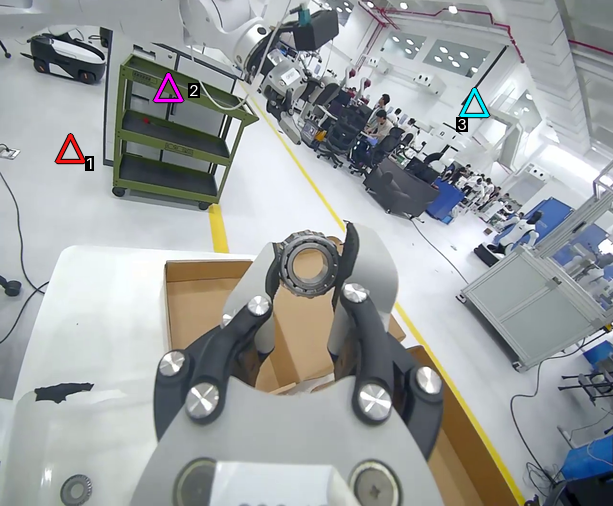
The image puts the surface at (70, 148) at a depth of 1.52 m.
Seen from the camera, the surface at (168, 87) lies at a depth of 1.09 m.
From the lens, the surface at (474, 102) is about 4.89 m away.
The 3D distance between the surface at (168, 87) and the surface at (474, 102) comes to 6.51 m.
